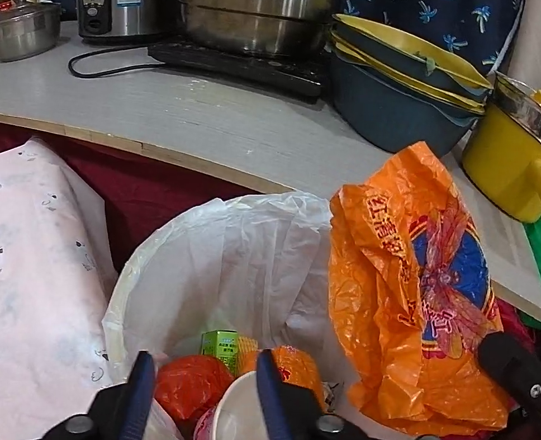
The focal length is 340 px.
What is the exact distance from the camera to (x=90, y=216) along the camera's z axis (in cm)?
38.7

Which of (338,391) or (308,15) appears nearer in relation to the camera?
(338,391)

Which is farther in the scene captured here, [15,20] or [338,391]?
[15,20]

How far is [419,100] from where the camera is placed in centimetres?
35.4

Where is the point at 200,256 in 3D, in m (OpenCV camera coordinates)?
(-0.065, 0.034, 0.314)

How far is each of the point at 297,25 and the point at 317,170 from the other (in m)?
0.26

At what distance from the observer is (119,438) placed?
62 mm

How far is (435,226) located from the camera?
17.0 cm

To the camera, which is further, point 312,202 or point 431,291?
point 312,202

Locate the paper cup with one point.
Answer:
(235,426)

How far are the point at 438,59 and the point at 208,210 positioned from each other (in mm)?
458

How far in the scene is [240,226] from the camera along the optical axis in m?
0.32

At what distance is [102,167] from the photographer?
50.8 cm

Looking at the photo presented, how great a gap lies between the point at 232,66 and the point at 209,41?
6.8 cm

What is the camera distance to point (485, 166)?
41.7 centimetres

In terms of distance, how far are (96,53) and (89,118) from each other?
1.009 feet

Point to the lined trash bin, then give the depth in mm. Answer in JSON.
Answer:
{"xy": [142, 270], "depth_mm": 240}

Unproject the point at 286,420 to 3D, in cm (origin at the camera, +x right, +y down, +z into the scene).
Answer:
(0.6, 4.9, 7.6)

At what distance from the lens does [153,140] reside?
1.123 ft
